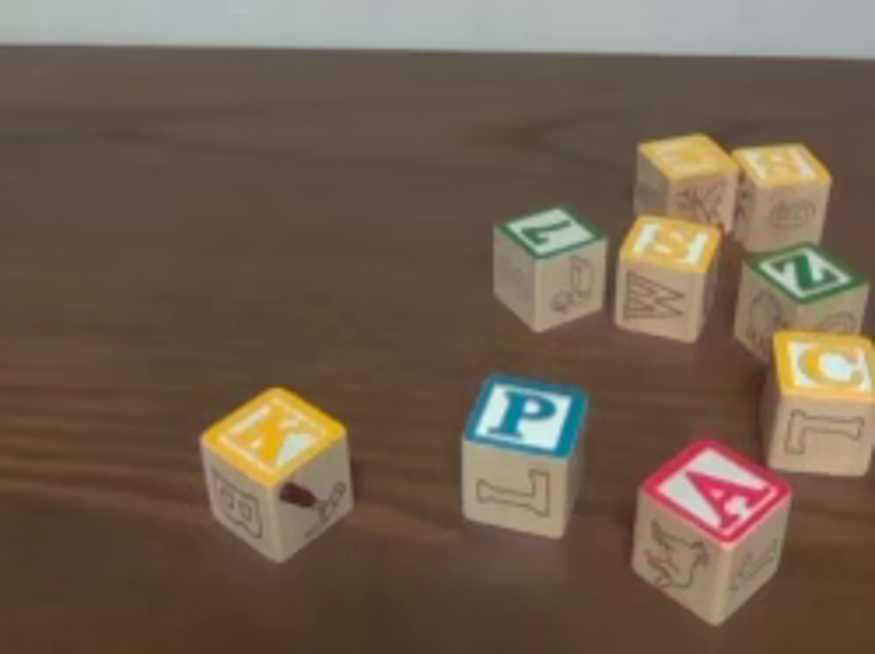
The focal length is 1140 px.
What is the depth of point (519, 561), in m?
0.315
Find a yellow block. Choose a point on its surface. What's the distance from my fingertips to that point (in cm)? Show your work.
Where the fingertips would meet: at (406, 634), depth ~ 9.5 cm
Yellow block: at (274, 435), depth ~ 31.8 cm
Forward = object depth - fingertip depth = 31.8 - 9.5 = 22.3 cm
Right of the fingertips ~ -3.9 cm
Down from the fingertips ~ 2.3 cm
Distance = sqrt(forward**2 + right**2 + down**2) = sqrt(22.3**2 + (-3.9)**2 + 2.3**2) = 22.8 cm
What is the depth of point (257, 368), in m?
0.392
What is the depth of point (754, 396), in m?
0.371
